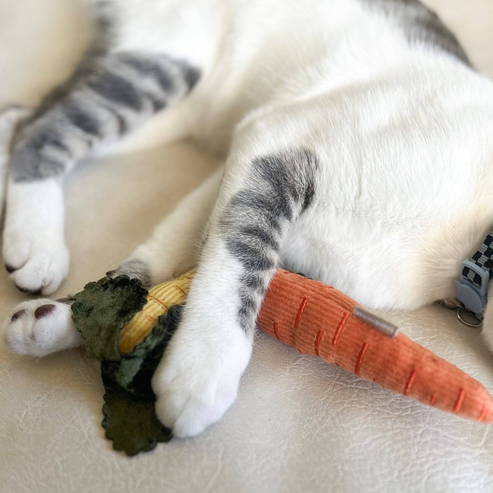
### how wide the blue plastic buckle is?
14 mm.

### Which of the dark green felt leaf at (136, 392) and the blue plastic buckle is at the greater distance from the camera?
The blue plastic buckle.

